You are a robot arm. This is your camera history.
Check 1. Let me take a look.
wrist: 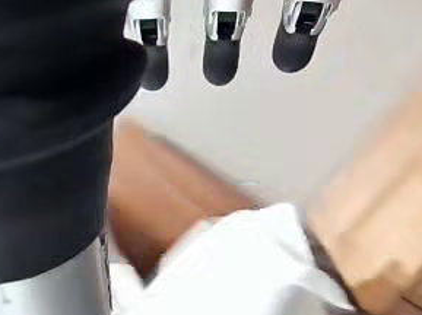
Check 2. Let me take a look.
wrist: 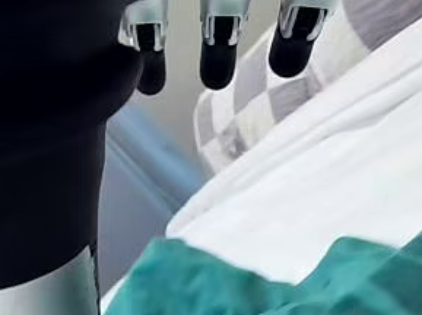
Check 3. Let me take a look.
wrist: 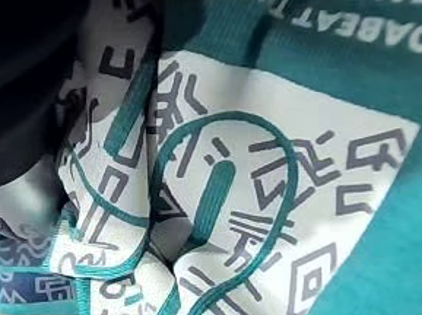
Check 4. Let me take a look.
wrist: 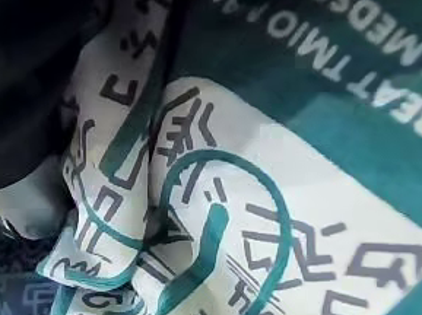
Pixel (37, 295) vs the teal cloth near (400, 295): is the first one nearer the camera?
no
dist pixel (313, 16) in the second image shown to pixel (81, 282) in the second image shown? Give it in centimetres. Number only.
13.2
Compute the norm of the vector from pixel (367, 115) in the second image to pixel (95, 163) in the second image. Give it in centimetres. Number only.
50.9
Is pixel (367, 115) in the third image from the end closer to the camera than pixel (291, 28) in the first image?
no
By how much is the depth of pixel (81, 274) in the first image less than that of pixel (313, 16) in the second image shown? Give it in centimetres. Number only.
9.9
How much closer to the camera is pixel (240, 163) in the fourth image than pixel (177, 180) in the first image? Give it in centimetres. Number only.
73.4
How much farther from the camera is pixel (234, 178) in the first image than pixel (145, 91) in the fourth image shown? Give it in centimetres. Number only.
82.0
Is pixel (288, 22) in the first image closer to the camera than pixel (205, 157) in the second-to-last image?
no
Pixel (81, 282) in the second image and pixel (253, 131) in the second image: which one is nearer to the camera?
pixel (81, 282) in the second image
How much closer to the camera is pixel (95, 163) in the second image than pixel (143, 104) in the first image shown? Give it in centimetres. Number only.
77.0
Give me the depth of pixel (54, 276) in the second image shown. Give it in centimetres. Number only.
6.2
